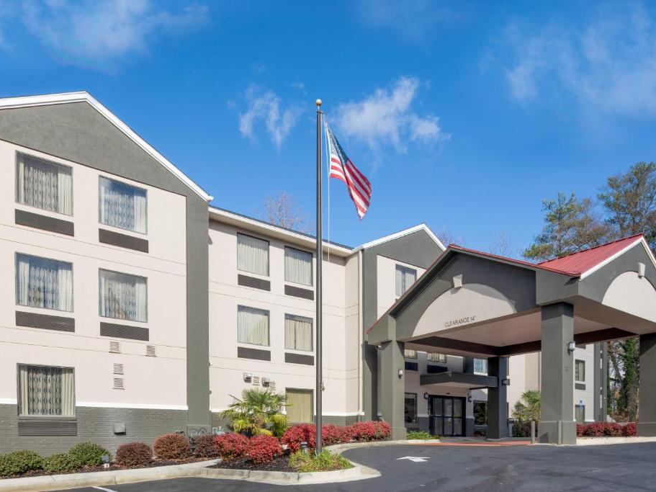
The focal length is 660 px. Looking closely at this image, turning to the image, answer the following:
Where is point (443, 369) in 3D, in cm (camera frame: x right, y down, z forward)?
(585, 625, 3331)

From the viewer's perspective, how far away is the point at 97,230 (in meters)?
21.9

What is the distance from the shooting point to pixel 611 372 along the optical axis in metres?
56.9

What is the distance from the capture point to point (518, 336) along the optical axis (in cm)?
2783

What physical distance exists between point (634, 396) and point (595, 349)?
172 inches

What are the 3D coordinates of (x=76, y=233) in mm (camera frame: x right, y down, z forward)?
(-8078, -416, 21313)

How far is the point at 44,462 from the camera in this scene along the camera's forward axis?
58.7ft

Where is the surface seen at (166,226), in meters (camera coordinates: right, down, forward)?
(-5.81, -0.70, 23.84)

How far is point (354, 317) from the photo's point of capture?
30.2m

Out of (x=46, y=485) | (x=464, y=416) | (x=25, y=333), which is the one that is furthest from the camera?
(x=464, y=416)

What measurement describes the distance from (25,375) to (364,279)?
15.3m

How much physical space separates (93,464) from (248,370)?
8243 millimetres

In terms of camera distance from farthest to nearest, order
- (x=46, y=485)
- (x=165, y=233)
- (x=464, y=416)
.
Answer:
(x=464, y=416) → (x=165, y=233) → (x=46, y=485)

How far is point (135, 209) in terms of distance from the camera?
2312 cm

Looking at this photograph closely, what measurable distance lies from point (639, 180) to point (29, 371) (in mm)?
41767

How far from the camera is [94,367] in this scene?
2097cm

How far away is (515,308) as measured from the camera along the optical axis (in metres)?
21.7

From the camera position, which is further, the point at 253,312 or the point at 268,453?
the point at 253,312

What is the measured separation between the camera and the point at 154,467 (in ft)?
62.3

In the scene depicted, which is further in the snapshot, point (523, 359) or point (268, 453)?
point (523, 359)

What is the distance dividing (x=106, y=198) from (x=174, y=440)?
8.31 meters

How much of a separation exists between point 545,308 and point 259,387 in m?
11.8

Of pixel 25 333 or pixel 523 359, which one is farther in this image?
pixel 523 359
